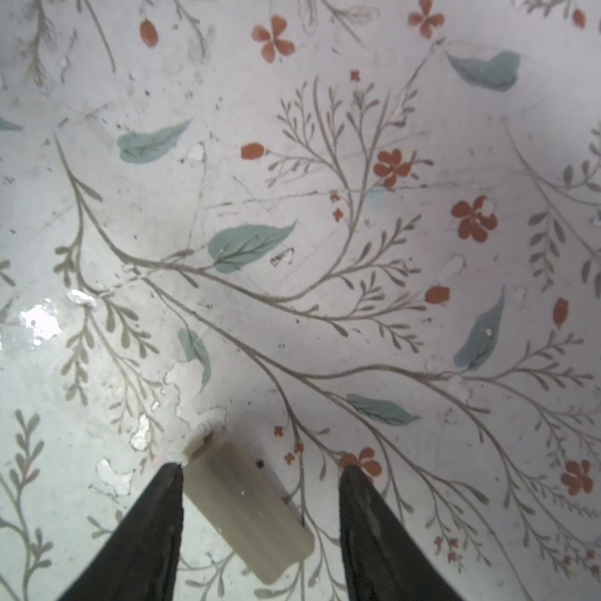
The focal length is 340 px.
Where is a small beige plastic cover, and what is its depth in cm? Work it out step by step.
Pixel: (229, 489)
Edges: (197, 451), (292, 563)
Size in the image = sqrt((292 - 197)^2 + (563 - 451)^2) = 147 px
Actual size ≈ 5.4 cm
Depth = focal length * actual size / size in the image = 340 * 5.4 / 147 = 12.5 cm
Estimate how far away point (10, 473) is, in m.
0.118
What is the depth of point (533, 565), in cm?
13.4
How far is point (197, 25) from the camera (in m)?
0.114
